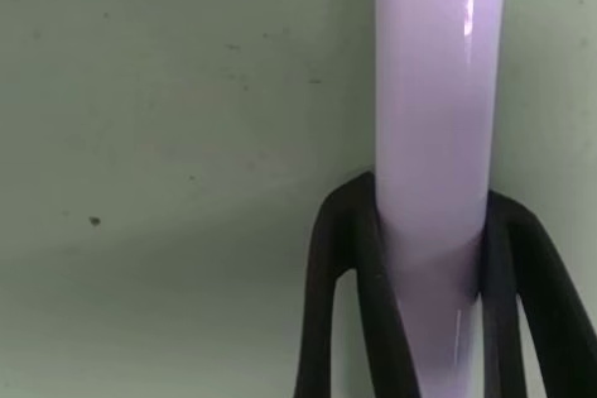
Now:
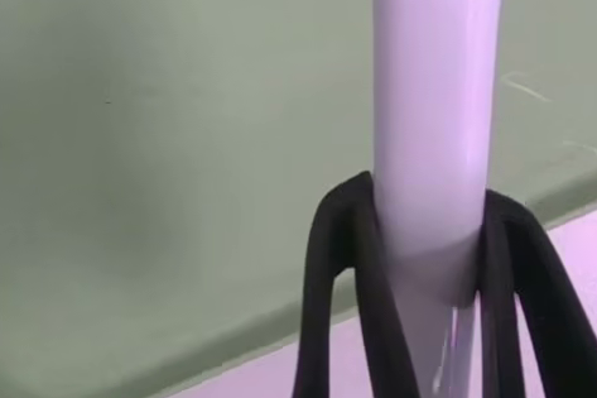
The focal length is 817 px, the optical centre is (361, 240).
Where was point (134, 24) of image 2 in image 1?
[64, 87]
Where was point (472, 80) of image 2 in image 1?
moved
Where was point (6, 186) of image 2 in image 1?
out of view
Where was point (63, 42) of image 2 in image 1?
out of view
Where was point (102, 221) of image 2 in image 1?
out of view
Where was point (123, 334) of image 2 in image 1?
out of view
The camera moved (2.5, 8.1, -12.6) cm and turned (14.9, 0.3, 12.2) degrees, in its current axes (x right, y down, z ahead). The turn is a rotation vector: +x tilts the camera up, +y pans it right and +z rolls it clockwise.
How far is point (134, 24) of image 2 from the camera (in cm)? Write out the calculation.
Match in image 1: (64, 87)
Lens distortion: small
Corrected for the turn = (64, 87) rotated by (-14.9, -0.3, -12.2) degrees = (58, 366)
Parallax in y = 366 - 24 = 342 px
Pixels from centre = 366 - 240 = 126 px
Depth = (focal length * move down - pixels from centre * move ahead) / parallax = (817 * 8.1 - 126 * (-12.6)) / 342 = (6617.7 - (-1587.6)) / 342 = 8205.3 / 342 = 24.0 cm
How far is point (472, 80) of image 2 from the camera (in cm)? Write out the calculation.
Match in image 1: it moved, so can't triangulate
Depth ≈ 10.4 cm
